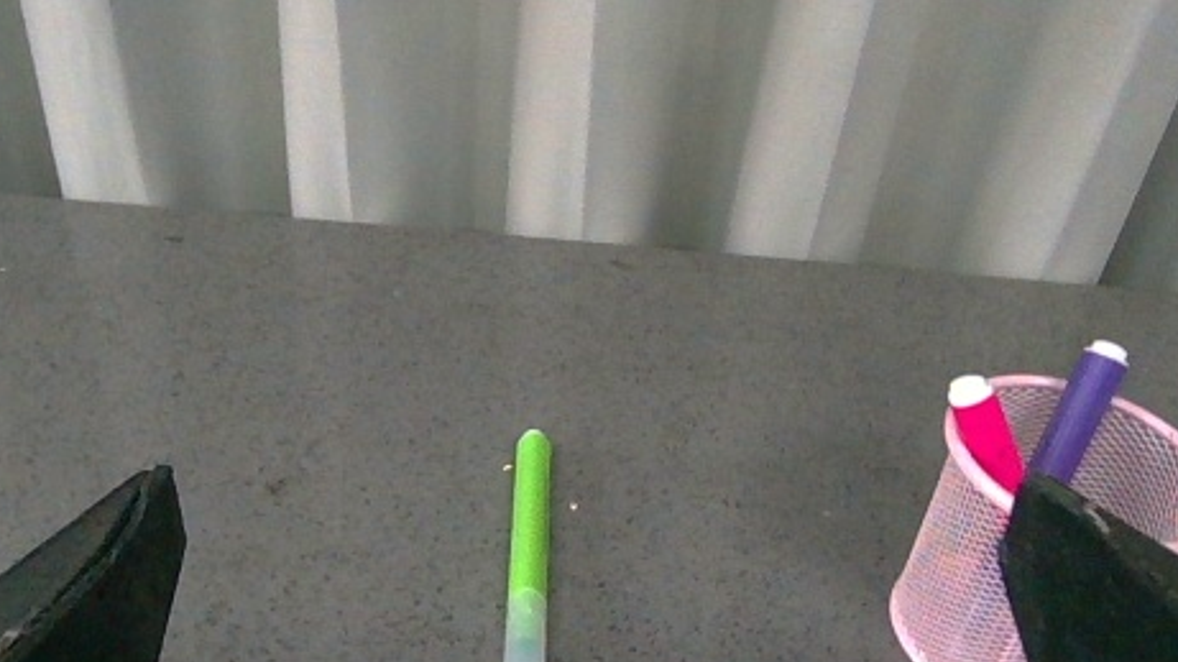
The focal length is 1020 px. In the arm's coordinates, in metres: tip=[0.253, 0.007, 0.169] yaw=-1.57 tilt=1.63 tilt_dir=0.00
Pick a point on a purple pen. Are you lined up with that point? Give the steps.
Purple pen: pixel (1100, 366)
Going straight down, the gripper lands: below the image
Gap right in the image ~ 0.197 m
Gap up in the image ~ 0.207 m
Image right, in the arm's axes = (cos(yaw), sin(yaw)) = (cos(-1.57), sin(-1.57)) = (0.001, -1.000)
Image up, in the arm's axes = (-sin(yaw), cos(yaw)) = (1.000, 0.001)
Move = gap right * image right + gap up * image up = 0.197 * (0.001, -1.000) + 0.207 * (1.000, 0.001) = (0.207, -0.197) m
Target = tip + move = (0.253, 0.007) + (0.207, -0.197) = (0.460, -0.190) m
Distance to move = sqrt(0.207**2 + (-0.197)**2) = 0.286 m
Lined up (within 0.02 m)? 0.286 >= 0.02, so no
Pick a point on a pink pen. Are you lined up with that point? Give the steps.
Pink pen: pixel (982, 423)
Going straight down, the gripper lands: below the image
Gap right in the image ~ 0.173 m
Gap up in the image ~ 0.223 m
Image right, in the arm's axes = (cos(yaw), sin(yaw)) = (cos(-1.57), sin(-1.57)) = (0.001, -1.000)
Image up, in the arm's axes = (-sin(yaw), cos(yaw)) = (1.000, 0.001)
Move = gap right * image right + gap up * image up = 0.173 * (0.001, -1.000) + 0.223 * (1.000, 0.001) = (0.223, -0.173) m
Target = tip + move = (0.253, 0.007) + (0.223, -0.173) = (0.476, -0.166) m
Distance to move = sqrt(0.223**2 + (-0.173)**2) = 0.282 m
Lined up (within 0.02 m)? 0.282 >= 0.02, so no
